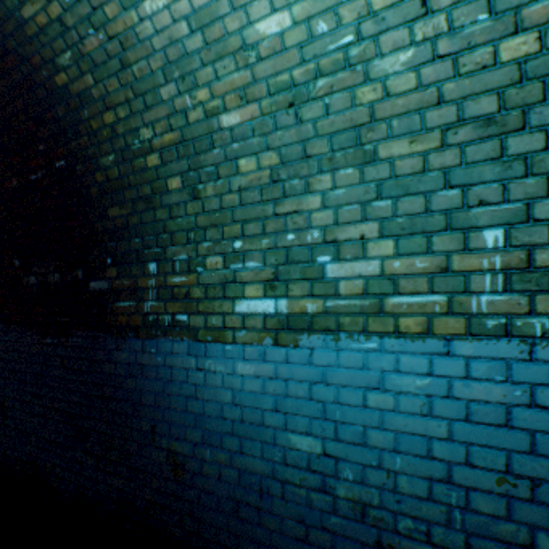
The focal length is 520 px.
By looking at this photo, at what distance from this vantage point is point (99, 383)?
12.8 ft

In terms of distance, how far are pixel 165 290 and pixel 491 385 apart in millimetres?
2094

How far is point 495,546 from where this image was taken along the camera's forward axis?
224 cm

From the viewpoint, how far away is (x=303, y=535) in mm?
2726

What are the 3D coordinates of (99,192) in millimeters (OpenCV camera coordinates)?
(-1393, -642, 3910)

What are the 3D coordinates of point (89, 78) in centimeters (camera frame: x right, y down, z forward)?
(-131, -137, 350)

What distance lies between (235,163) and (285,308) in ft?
3.03

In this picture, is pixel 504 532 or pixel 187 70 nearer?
pixel 504 532

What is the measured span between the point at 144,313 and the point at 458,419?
218 cm

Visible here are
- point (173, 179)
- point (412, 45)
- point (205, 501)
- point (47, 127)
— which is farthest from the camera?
point (47, 127)

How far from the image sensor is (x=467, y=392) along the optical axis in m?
2.36

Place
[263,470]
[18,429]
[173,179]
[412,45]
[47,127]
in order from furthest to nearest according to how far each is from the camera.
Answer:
[18,429]
[47,127]
[173,179]
[263,470]
[412,45]

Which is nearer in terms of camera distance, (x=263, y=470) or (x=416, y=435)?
(x=416, y=435)

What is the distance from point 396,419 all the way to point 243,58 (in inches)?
80.2

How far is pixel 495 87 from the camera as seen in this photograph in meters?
2.32

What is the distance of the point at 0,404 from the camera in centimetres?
481

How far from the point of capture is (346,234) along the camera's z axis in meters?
2.74

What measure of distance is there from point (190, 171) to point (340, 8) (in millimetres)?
1295

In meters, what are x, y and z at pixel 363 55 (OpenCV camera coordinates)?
(0.39, -1.02, 2.56)

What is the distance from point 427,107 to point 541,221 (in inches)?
27.3

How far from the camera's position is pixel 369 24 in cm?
250

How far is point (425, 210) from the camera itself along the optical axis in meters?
2.52

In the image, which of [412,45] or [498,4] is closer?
[498,4]
